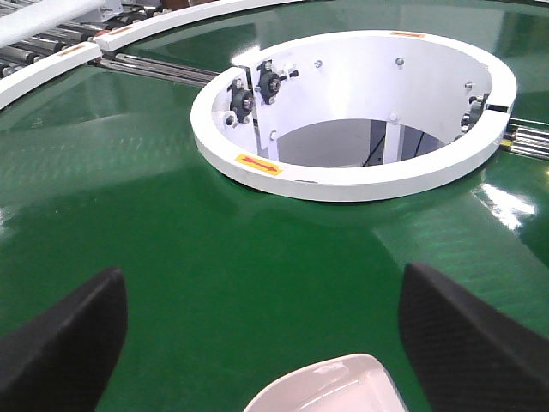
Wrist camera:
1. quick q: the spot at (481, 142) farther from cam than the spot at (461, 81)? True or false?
false
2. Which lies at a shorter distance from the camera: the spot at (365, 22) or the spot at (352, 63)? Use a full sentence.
Out of the spot at (365, 22) and the spot at (352, 63), closest to the camera is the spot at (352, 63).
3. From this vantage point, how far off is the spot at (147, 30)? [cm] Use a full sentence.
The distance between the camera and the spot at (147, 30) comes out to 132.9 cm.
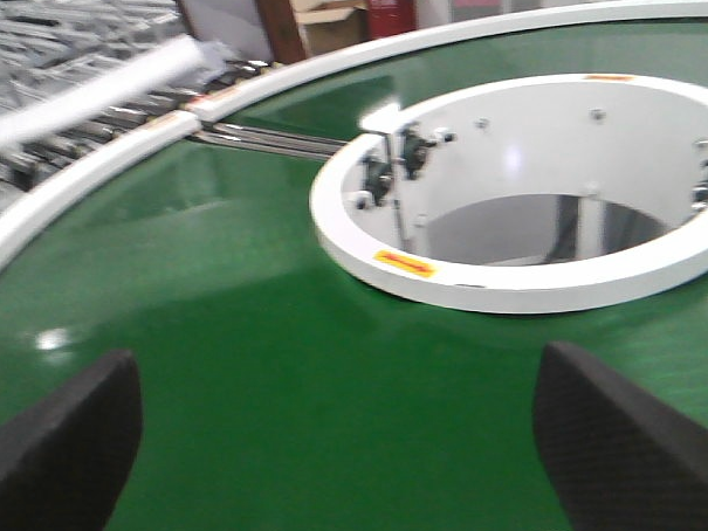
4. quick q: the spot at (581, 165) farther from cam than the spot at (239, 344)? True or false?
true
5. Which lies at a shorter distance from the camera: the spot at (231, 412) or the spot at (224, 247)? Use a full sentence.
Out of the spot at (231, 412) and the spot at (224, 247), closest to the camera is the spot at (231, 412).
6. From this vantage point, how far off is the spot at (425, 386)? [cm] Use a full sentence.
The distance between the camera and the spot at (425, 386) comes out to 54.4 cm.
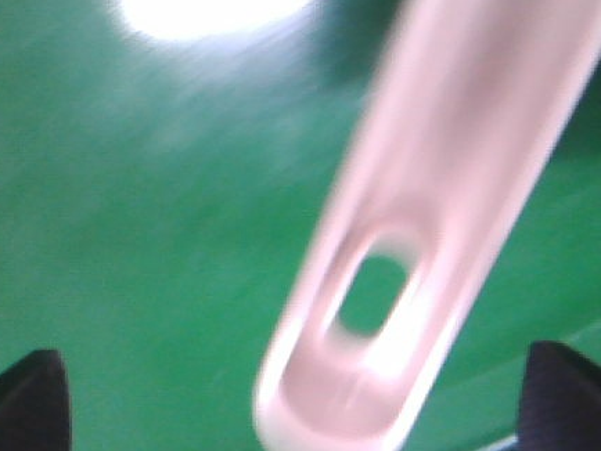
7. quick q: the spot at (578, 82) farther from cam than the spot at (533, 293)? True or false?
false
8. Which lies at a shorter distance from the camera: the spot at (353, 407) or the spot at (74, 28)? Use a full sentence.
Out of the spot at (353, 407) and the spot at (74, 28), closest to the camera is the spot at (353, 407).
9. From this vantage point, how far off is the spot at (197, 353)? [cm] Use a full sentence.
The distance between the camera and the spot at (197, 353) comes out to 26.6 cm.
